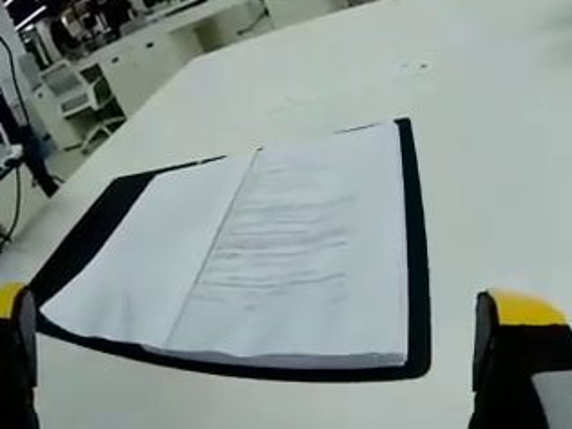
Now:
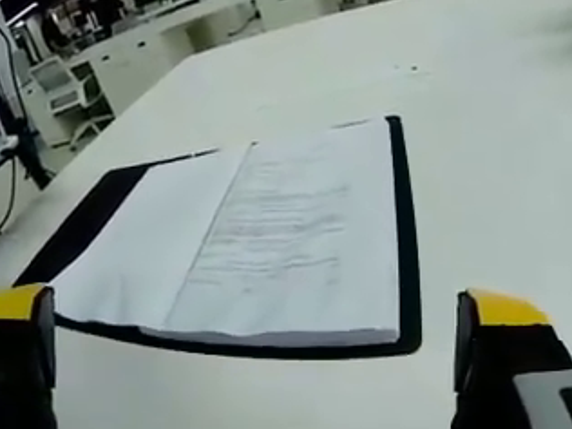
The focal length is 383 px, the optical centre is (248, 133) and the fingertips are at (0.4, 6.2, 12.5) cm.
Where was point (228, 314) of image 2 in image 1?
[232, 333]
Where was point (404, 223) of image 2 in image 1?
[414, 235]
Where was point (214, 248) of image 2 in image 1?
[218, 263]
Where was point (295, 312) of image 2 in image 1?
[300, 332]
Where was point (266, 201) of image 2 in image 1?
[272, 212]
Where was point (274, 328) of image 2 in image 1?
[278, 349]
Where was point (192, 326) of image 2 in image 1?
[195, 345]
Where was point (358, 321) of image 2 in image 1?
[364, 343]
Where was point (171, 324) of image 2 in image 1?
[173, 343]
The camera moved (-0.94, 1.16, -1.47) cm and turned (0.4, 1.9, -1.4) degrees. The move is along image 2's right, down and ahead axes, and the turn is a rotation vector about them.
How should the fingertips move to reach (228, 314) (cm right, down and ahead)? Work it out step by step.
In image 1: (232, 333)
Lens distortion: too large to triangulate
Depth by eye ≈ 27.3 cm
Right of the camera ≈ -1.5 cm
Down from the camera ≈ 14.0 cm
From the fingertips = (right, down, depth) - fingertips = (-1.5, 14.0, 27.3) - (0.4, 6.2, 12.5) = (-1.9, 7.8, 14.8) cm
Between the fingers? no
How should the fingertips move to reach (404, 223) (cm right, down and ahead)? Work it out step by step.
In image 1: (414, 235)
Lens distortion: too large to triangulate
Depth by eye ≈ 30.1 cm
Right of the camera ≈ 13.3 cm
Down from the camera ≈ 7.7 cm
From the fingertips = (right, down, depth) - fingertips = (13.3, 7.7, 30.1) - (0.4, 6.2, 12.5) = (12.9, 1.5, 17.6) cm
Between the fingers? no
